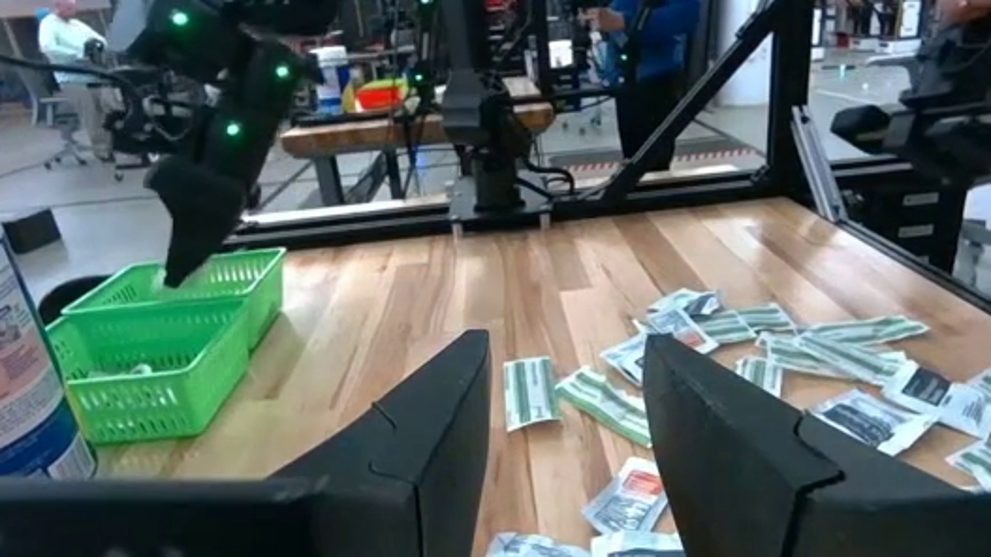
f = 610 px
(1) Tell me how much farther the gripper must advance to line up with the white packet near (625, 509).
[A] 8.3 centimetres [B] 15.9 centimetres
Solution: [B]
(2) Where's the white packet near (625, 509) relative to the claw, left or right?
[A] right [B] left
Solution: [A]
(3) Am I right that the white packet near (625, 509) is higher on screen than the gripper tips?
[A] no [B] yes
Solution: [A]
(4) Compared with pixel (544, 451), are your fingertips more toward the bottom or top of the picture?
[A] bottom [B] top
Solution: [B]
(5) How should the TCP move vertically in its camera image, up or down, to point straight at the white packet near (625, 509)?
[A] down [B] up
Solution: [A]
